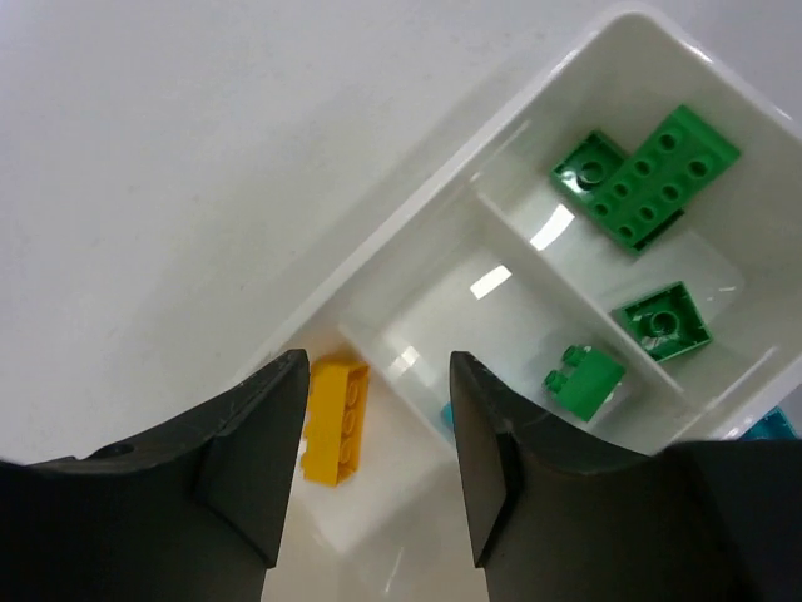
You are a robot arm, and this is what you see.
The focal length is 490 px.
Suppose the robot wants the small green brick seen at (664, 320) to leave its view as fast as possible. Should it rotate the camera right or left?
left
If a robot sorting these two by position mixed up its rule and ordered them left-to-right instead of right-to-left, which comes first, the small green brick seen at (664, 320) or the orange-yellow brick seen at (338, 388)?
the orange-yellow brick
